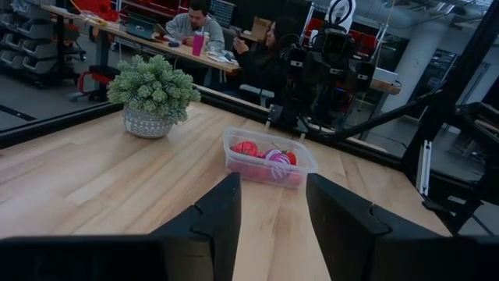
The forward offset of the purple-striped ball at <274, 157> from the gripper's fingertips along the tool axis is 33 cm.
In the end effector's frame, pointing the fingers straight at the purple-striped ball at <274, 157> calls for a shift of 3 cm to the right and 13 cm down.
